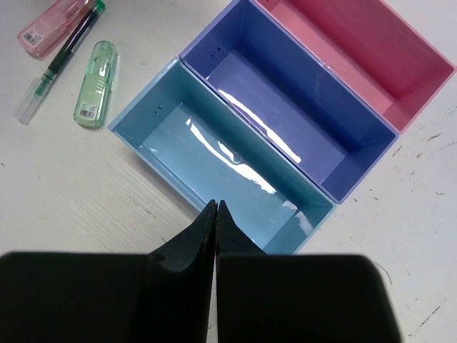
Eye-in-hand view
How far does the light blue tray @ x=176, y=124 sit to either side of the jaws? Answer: Left 4.6 centimetres.
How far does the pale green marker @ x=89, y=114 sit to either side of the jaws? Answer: Left 12.7 centimetres.
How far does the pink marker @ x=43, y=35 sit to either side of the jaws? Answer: Left 17.3 centimetres.
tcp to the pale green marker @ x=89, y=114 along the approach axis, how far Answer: 13.0 centimetres.
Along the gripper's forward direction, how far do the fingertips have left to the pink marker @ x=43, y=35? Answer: 19.0 centimetres.
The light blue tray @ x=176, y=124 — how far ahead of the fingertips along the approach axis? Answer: 13.3 centimetres.
